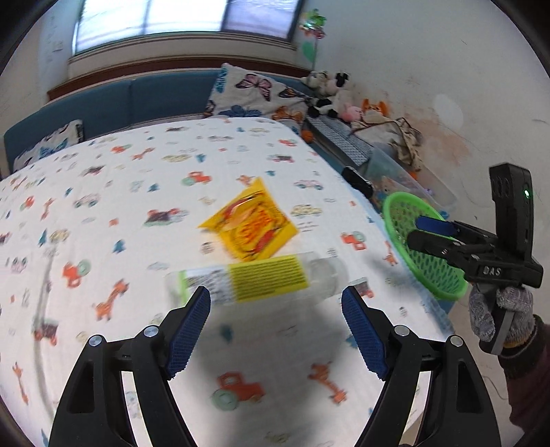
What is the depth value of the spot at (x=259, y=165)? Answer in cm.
Approximately 36.1 cm.

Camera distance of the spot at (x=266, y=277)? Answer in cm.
Approximately 16.2 cm.

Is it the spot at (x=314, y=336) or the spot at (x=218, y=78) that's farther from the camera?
The spot at (x=218, y=78).

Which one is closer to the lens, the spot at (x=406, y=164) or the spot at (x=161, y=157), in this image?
The spot at (x=161, y=157).

